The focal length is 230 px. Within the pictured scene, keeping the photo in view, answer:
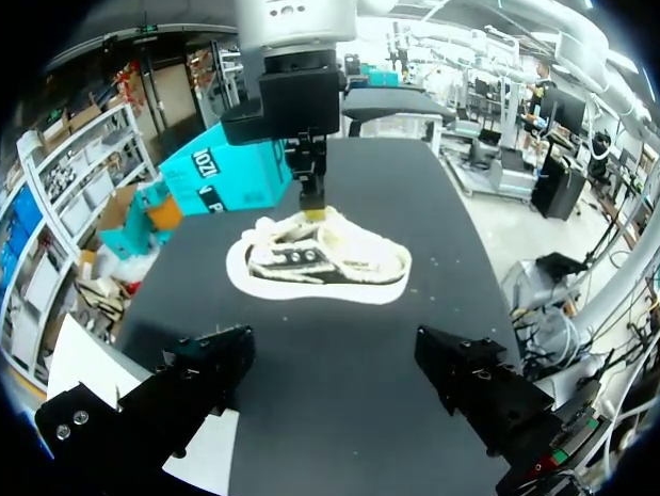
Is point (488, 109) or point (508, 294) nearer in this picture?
point (508, 294)

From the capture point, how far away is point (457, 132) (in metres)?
2.510

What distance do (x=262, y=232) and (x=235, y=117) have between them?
15.0 centimetres

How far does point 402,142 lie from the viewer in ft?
2.201

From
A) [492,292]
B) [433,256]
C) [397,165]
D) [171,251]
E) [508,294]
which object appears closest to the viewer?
[492,292]

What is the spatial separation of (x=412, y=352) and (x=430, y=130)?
1.420m

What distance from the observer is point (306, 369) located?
0.774 ft

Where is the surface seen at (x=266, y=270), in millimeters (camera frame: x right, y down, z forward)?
(-80, 28, 273)

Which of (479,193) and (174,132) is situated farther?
(174,132)

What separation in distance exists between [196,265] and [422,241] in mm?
413

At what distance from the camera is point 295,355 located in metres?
0.249

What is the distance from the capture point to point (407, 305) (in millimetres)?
278

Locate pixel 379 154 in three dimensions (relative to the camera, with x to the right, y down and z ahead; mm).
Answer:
(141, -274, 606)

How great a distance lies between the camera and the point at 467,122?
234.4 centimetres

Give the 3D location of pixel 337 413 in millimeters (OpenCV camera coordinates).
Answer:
(6, 178, 195)

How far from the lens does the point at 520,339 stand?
689 millimetres

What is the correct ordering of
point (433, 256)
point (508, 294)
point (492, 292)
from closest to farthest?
point (492, 292), point (433, 256), point (508, 294)

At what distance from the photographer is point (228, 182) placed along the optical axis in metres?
0.425

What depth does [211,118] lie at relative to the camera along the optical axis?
3.160 metres

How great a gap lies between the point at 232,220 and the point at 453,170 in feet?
6.827

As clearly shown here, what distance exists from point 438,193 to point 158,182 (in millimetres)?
1587

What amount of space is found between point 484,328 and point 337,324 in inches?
7.84

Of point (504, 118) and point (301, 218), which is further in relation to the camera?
point (504, 118)
